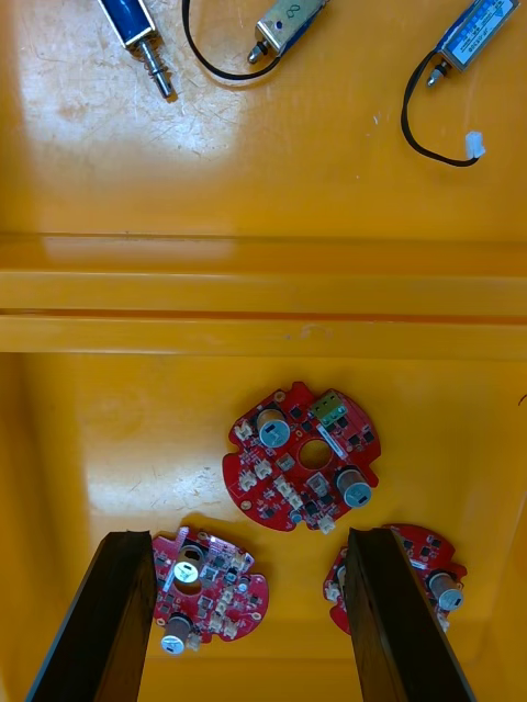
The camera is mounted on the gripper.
- depth to the spot at x=80, y=77 (mm): 190
- the spot at x=238, y=215 depth estimate (mm): 211
- the spot at x=475, y=565 camera distance (mm): 286
- camera depth of the spot at x=459, y=612 (mm): 301
- the spot at x=186, y=417 vs the spot at x=357, y=97 nearer: spot at x=357, y=97
